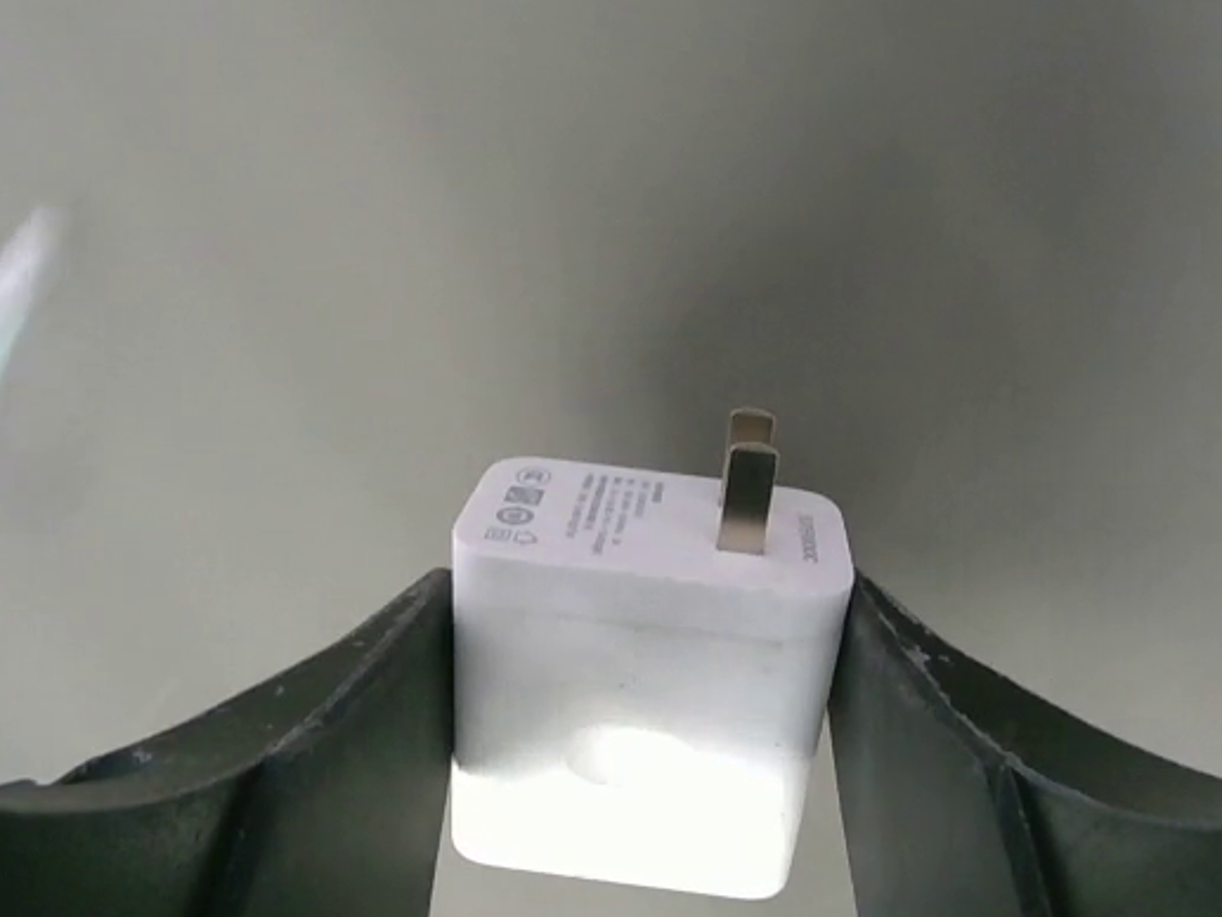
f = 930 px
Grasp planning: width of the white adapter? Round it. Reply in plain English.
The white adapter: about 5 cm.
